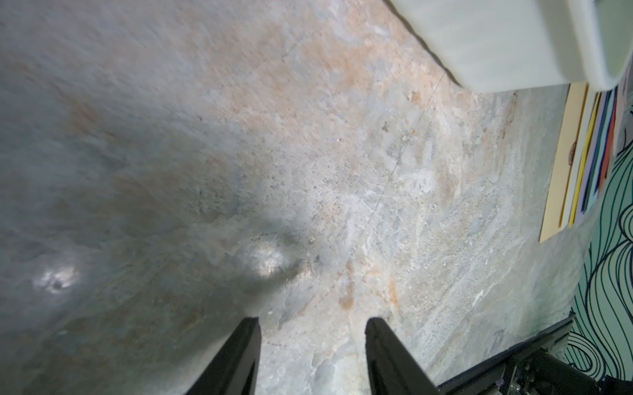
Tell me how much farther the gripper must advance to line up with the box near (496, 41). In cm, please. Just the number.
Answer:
6.2
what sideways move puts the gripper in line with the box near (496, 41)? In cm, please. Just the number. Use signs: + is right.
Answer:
+8.7
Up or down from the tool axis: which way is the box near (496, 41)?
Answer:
up
